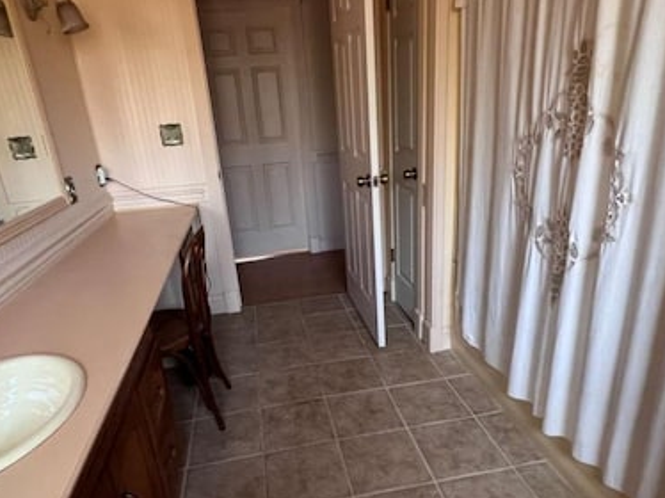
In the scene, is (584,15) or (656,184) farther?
(584,15)

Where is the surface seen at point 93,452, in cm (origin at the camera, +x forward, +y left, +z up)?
(91, 48, -41)

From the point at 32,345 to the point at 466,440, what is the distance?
1615mm

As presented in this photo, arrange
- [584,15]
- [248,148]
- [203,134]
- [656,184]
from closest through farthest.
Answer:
[656,184]
[584,15]
[203,134]
[248,148]

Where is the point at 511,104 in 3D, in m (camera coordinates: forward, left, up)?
(1.67, -0.62, 0.50)

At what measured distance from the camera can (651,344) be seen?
1.18 m

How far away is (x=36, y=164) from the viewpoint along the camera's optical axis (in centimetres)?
196

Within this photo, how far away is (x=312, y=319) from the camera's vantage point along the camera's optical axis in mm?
3032

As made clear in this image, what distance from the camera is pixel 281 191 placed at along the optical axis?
4.29m

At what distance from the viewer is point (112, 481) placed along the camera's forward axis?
1.00 metres

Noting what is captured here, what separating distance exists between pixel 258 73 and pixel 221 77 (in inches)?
12.1

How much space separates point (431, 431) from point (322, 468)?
1.64 ft

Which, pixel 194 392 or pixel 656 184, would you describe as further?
pixel 194 392

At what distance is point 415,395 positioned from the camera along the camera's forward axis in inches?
87.0

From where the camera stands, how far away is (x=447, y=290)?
2507 millimetres

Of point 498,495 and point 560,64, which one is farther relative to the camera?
point 498,495

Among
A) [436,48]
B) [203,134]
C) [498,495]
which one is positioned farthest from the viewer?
[203,134]

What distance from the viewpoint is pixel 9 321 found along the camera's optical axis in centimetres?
143

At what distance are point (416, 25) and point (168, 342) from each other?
1.84m

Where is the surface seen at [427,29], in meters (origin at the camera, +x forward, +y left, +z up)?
(2.18, -0.43, 0.98)

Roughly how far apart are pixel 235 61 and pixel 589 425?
3.62m

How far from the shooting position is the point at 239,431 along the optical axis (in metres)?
2.04

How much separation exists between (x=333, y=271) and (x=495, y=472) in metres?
2.33
